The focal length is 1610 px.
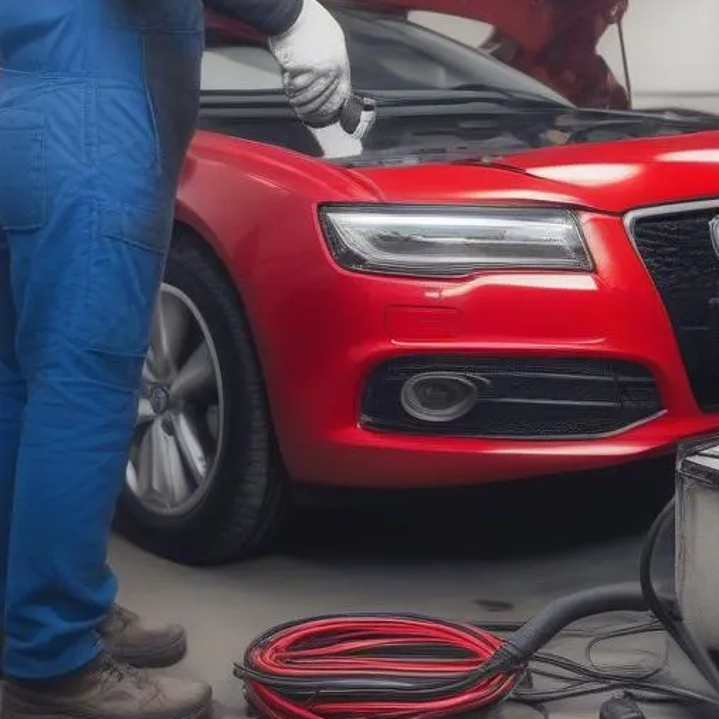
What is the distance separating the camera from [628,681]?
2.33m

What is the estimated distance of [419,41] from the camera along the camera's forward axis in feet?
11.8

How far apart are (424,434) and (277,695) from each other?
1.89 feet

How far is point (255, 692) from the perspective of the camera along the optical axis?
2256 mm

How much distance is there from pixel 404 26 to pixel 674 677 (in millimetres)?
1763

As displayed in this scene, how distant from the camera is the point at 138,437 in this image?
3.03 m

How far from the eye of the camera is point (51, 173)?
207 centimetres

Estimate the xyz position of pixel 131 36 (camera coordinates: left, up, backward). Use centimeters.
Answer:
(30, 42, -210)

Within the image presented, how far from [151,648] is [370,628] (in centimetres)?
33

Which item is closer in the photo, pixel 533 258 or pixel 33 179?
pixel 33 179

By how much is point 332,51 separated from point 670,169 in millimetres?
848

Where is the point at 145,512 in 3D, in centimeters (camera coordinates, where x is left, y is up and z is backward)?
(40, -28, -303)

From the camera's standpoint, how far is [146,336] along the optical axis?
220 cm

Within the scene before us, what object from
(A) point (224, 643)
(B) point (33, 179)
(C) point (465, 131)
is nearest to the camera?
(B) point (33, 179)

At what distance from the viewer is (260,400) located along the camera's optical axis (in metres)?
2.77

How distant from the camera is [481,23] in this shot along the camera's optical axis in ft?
11.9

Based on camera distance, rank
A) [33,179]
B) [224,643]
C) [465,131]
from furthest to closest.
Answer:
[465,131] > [224,643] > [33,179]

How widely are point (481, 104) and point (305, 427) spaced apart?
0.99 m

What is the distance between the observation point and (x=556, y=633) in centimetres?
230

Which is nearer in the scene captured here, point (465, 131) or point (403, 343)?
point (403, 343)

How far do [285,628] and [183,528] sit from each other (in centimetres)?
57

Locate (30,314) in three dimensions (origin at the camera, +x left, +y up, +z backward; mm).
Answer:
(435, 60, -2146)

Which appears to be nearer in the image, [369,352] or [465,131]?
[369,352]
